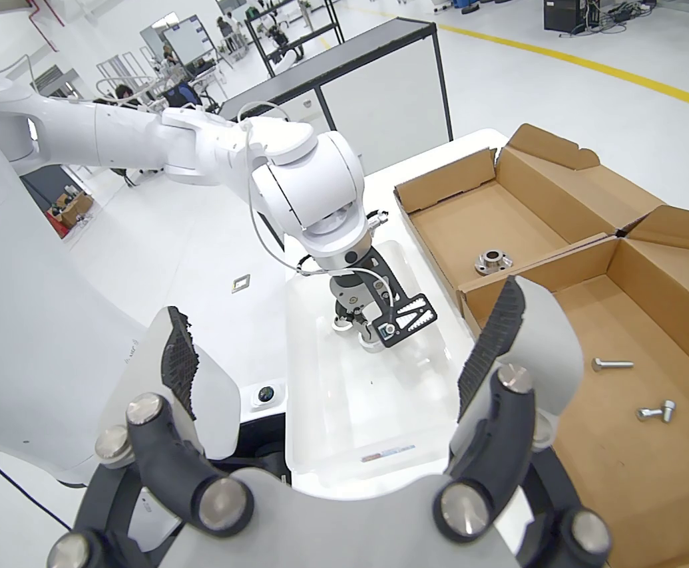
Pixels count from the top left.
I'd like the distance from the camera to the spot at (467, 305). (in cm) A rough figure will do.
43 cm.

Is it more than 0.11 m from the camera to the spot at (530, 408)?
No.

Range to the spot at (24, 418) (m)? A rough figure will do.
0.31 m.

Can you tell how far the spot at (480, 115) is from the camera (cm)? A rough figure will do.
235 cm.

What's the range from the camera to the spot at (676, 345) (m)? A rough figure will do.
0.34 m.

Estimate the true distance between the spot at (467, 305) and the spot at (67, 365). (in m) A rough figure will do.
0.48 m.

